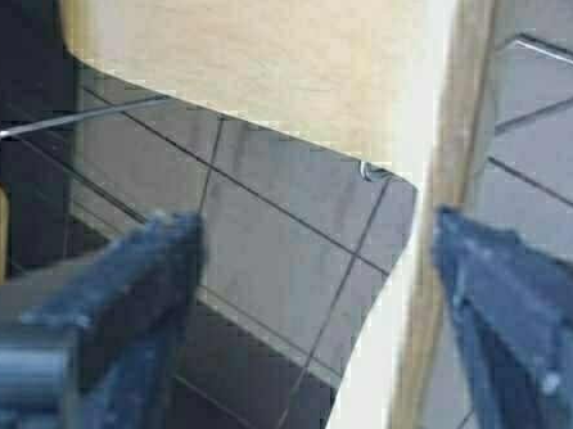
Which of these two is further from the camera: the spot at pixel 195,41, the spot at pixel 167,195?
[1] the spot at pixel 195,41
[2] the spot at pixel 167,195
2
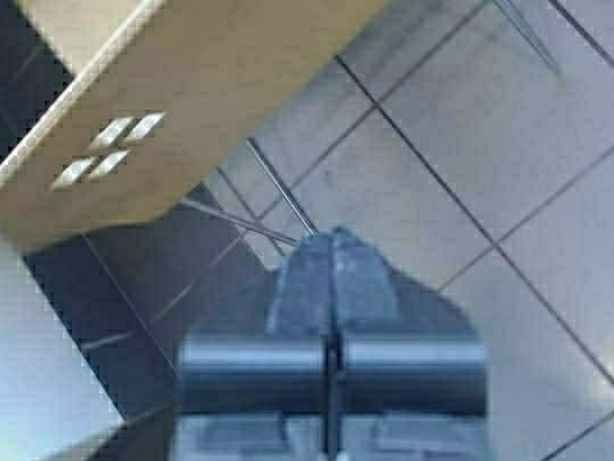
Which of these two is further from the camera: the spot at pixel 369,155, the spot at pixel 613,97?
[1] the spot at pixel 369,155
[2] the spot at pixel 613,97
1
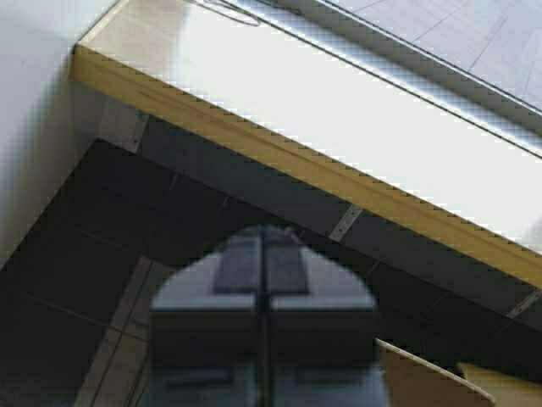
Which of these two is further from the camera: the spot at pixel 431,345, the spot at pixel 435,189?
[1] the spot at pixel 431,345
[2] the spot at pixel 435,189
1
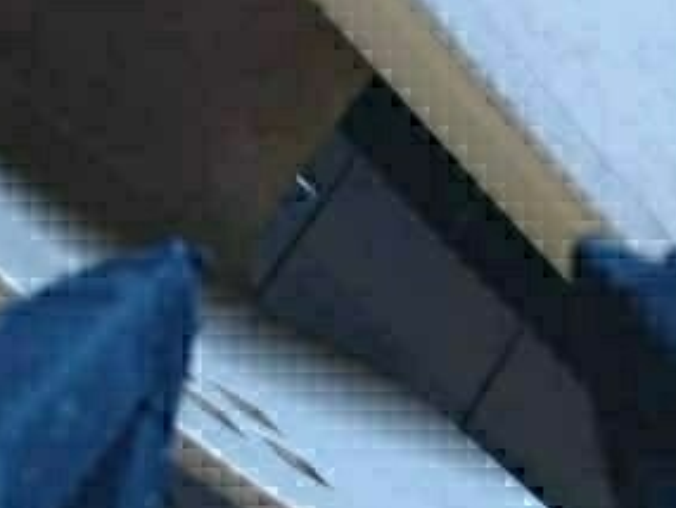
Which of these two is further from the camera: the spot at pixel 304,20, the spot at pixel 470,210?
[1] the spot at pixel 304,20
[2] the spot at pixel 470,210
2
